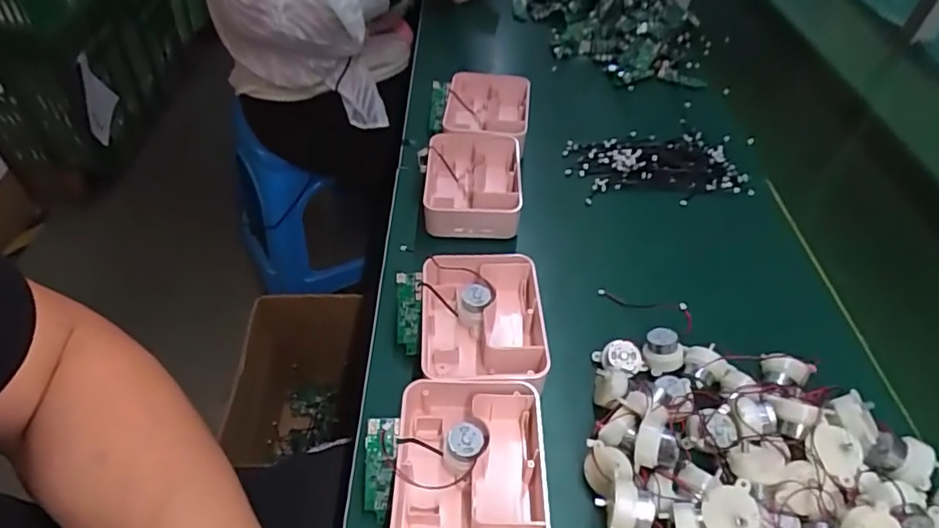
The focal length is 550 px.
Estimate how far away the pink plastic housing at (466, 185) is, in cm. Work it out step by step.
Endpoints: (472, 131), (472, 238)
Physical size ≈ 11.6 cm
Apparent size = 238 − 131 = 107 px
Depth = focal length × physical size ÷ apparent size = 550 × 11.6 ÷ 107 = 59.6 cm
